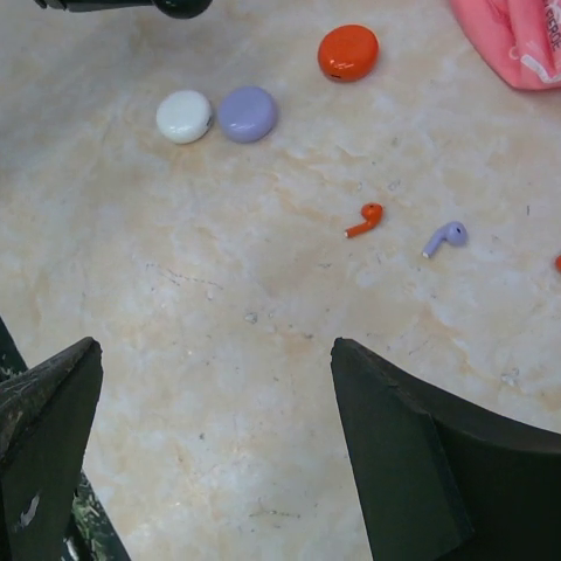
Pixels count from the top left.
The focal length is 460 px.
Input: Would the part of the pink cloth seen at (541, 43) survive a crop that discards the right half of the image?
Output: No
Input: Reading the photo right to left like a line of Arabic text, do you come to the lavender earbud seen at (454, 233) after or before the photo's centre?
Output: Before
